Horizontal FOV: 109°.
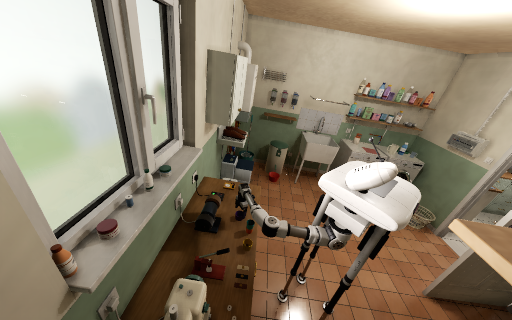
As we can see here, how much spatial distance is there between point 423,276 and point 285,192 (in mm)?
1940

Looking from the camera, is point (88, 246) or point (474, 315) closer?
point (88, 246)

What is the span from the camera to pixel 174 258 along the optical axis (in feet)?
3.51

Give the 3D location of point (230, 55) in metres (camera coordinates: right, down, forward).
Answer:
(-0.182, -0.747, 1.309)

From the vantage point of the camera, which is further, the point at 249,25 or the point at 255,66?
the point at 249,25

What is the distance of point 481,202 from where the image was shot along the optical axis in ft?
8.61

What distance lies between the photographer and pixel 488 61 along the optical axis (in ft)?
8.25

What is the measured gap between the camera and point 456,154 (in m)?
2.71

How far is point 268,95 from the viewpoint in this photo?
10.794 ft

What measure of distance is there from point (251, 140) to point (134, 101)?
9.718 ft

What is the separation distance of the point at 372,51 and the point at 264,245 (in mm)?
3296

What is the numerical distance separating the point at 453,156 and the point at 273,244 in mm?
2999

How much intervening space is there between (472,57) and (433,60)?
18.14 inches

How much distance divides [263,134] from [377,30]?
2.25 m

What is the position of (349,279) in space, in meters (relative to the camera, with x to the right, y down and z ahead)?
(0.573, 0.732, 1.122)

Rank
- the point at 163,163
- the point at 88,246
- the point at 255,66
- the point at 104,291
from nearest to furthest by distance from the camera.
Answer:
the point at 88,246 → the point at 104,291 → the point at 163,163 → the point at 255,66

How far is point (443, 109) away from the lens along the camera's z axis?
9.918ft

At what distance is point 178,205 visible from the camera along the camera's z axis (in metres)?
1.25

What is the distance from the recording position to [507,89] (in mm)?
2265

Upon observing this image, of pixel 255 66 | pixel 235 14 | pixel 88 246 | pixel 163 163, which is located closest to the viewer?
pixel 88 246

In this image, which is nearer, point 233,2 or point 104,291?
point 104,291

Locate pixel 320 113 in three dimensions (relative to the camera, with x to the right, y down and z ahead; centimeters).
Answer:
(118.4, -85.4, 336.4)

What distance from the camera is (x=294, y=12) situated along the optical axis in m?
2.29
